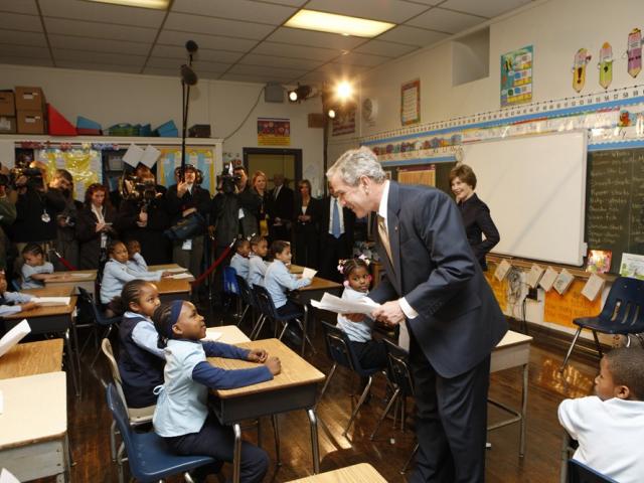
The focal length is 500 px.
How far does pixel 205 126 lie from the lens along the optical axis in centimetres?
769

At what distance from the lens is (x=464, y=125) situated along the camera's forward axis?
577 cm

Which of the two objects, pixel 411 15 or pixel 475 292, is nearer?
pixel 475 292

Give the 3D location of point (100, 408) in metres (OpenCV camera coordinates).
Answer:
(-1.51, 1.13, 3.42)

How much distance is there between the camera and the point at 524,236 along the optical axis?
503 centimetres

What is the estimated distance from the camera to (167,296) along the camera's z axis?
3.91 m

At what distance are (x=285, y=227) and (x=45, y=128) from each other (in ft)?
11.4

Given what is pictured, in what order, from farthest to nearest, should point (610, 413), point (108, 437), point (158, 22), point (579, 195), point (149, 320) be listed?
point (158, 22) → point (579, 195) → point (108, 437) → point (149, 320) → point (610, 413)

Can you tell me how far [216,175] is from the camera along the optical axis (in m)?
7.65

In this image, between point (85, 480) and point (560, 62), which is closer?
point (85, 480)

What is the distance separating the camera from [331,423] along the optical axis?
317cm

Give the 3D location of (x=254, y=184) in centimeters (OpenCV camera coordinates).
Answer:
(-87, -73, 643)

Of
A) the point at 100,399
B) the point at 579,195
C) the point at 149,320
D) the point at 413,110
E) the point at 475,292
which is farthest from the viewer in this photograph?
the point at 413,110

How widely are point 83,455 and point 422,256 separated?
224 cm

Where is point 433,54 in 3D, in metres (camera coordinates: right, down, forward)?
(1.38, -2.31, 6.21)

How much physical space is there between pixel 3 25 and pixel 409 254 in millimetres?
5689

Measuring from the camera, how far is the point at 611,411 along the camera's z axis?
1.46 m

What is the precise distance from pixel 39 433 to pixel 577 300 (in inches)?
174

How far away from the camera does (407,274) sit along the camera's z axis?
1.96 metres

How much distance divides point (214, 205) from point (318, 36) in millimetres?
2364

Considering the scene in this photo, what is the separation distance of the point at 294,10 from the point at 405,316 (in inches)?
163

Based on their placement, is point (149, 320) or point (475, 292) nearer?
point (475, 292)

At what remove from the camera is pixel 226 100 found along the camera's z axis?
8.32m
